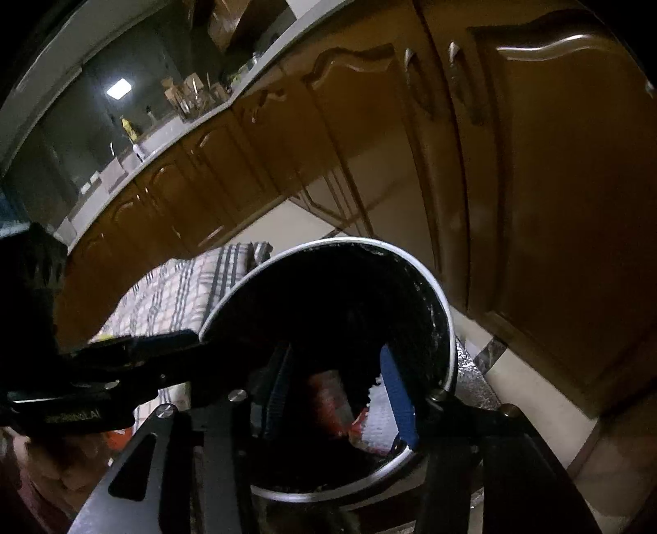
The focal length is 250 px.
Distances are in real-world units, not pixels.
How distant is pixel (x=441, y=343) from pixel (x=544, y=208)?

Straight-line distance, pixel (x=544, y=208) to pixel (x=441, y=343): 10.8 inches.

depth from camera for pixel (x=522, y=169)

By my estimate, pixel (x=522, y=169) is 9.1 inches from the camera.

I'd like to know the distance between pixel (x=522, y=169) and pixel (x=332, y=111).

A string stretched from pixel (x=522, y=169) to pixel (x=332, y=111) would measure 16.9 inches.

